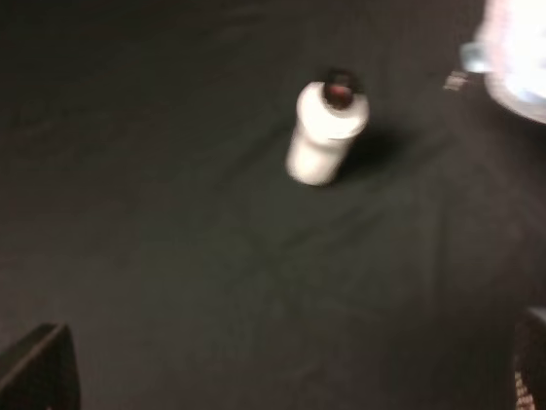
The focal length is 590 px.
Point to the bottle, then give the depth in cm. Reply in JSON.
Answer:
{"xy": [326, 128], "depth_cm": 39.5}

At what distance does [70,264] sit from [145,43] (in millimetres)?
202

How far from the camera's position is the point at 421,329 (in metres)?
0.478

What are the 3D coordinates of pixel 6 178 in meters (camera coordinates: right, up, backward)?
(-0.219, 0.022, -0.488)

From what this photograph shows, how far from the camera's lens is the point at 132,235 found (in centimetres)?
48.4

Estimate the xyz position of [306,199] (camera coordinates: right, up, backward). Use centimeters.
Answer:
(2.8, 0.5, -49.9)

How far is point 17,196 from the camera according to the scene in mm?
486

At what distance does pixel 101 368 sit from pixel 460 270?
298 millimetres

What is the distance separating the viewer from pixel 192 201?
0.493 m

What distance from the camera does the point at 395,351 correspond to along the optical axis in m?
0.473

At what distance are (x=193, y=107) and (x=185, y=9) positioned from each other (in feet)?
0.307

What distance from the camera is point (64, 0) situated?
52.9cm

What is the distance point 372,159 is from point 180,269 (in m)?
0.187

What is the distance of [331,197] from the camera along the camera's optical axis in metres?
0.501

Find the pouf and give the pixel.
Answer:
[537, 46]

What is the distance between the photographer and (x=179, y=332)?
46.8 cm
